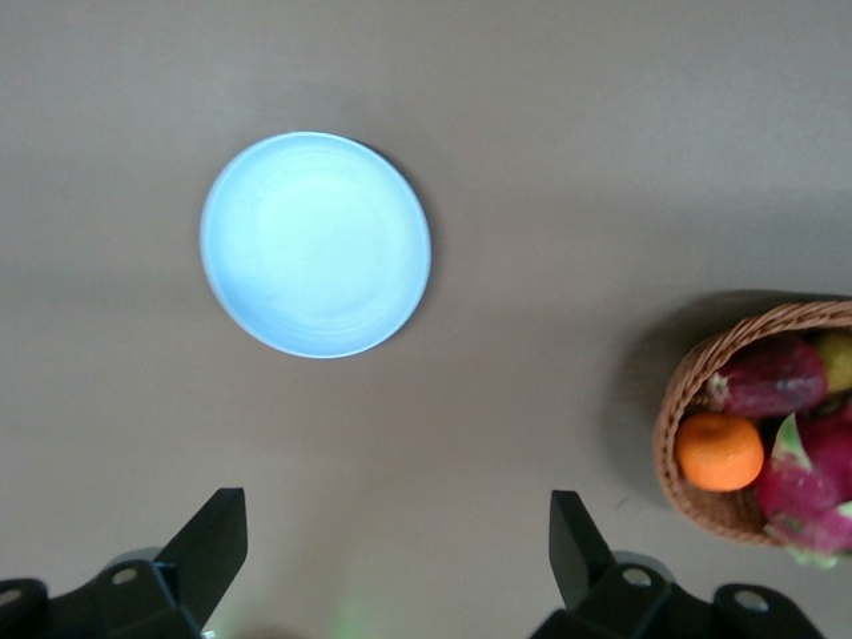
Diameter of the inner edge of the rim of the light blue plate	189 mm
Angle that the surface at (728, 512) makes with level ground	56 degrees
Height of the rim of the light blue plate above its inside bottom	20 mm
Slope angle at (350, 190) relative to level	4 degrees
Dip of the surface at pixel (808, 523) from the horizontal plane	29 degrees
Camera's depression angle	72 degrees
